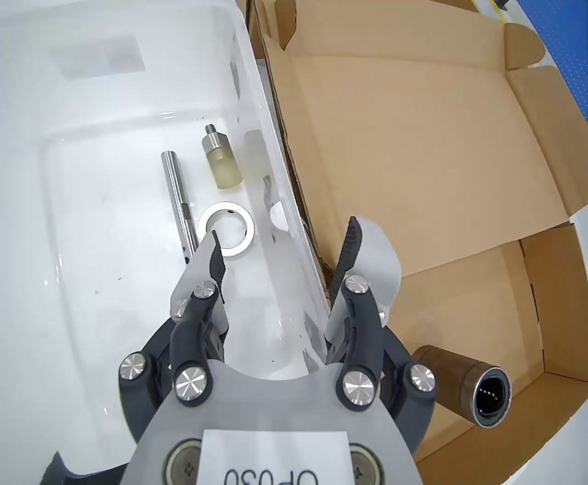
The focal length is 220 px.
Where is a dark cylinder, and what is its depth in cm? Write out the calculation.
Location: (459, 377)
Edges: (451, 411), (468, 357)
Apparent span = √((468 - 451)² + (411 - 357)²) = 57 px
True span ≈ 5.0 cm
Distance from the camera = focal length × true span / apparent span = 220 × 5.0 / 57 = 19.3 cm
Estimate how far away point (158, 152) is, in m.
0.203
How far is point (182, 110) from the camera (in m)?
0.212
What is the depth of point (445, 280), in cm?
24.7
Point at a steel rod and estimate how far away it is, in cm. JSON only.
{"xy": [175, 193], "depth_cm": 20.0}
